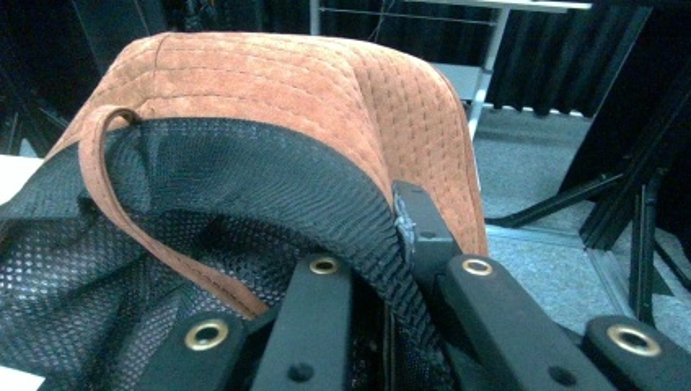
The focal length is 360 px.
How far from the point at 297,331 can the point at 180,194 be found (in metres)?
0.05

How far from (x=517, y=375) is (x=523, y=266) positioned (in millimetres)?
1292

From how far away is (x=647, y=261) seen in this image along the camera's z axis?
1046mm

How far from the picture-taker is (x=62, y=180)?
3.47 inches

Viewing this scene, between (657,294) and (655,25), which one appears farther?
(657,294)

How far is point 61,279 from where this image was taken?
0.275 feet

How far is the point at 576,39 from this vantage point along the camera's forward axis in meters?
1.81

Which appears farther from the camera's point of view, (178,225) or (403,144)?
(403,144)

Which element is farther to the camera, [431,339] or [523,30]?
[523,30]

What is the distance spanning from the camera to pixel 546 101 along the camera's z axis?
2013 millimetres

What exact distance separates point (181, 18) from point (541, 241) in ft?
5.69

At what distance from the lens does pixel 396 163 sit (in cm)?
14.0

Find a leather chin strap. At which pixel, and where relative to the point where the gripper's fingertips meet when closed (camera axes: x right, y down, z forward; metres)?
(96, 173), offset (-0.065, -0.011, -0.033)

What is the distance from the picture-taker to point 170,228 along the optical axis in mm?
86

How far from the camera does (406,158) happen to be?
14.0 centimetres

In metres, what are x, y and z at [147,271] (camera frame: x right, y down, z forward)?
(-0.051, 0.020, 0.091)

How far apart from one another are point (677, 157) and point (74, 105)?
2060 mm

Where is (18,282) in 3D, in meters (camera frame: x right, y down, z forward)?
(-0.076, 0.020, 0.082)

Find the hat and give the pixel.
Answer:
[326, 83]
